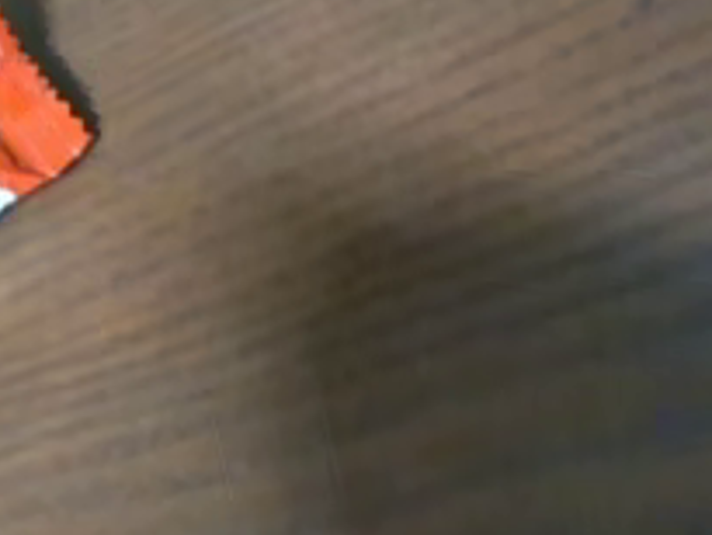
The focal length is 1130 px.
**Which is the more faraway one, the spot at (710, 133) or the spot at (230, 244)?**
the spot at (230, 244)

**Depth of the spot at (293, 349) from the viewer? Roughly is fine.**
about 7 inches

**What's the z-distance of the spot at (192, 269) from the camera? Roughly is fine.**
about 7 inches

**distance from the spot at (293, 349) to the spot at (335, 168)? Roughly is fine.**
about 1 inch

